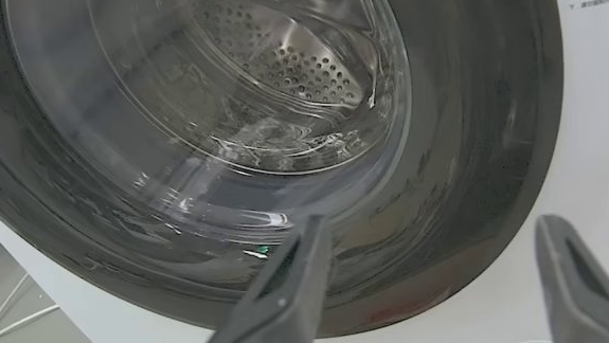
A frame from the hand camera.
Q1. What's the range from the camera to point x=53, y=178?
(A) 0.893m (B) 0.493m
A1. B

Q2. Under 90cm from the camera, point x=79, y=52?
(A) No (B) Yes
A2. B

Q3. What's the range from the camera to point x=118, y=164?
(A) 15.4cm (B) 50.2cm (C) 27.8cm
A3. B

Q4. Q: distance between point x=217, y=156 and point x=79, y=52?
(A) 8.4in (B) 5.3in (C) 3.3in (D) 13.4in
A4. B

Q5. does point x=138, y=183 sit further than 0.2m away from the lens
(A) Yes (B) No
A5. A

